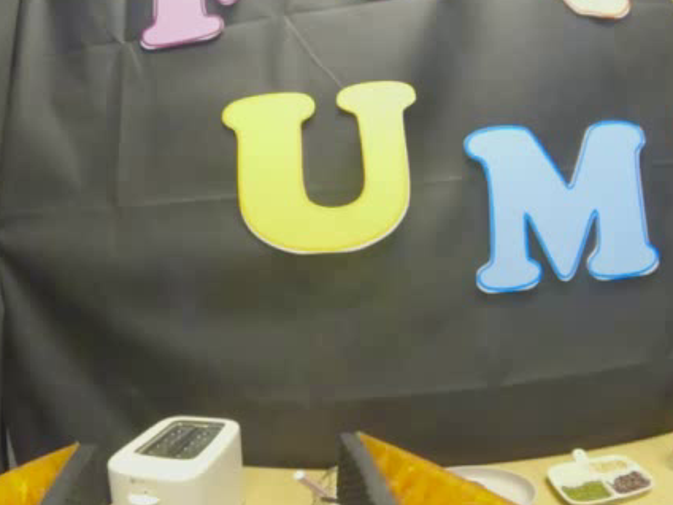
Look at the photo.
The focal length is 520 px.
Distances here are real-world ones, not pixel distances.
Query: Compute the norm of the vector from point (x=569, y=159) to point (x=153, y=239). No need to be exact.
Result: 818mm
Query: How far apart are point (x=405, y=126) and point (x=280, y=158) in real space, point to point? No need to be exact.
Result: 242mm
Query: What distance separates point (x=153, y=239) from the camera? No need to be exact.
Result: 915mm
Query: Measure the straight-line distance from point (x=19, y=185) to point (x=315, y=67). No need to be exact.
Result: 688mm
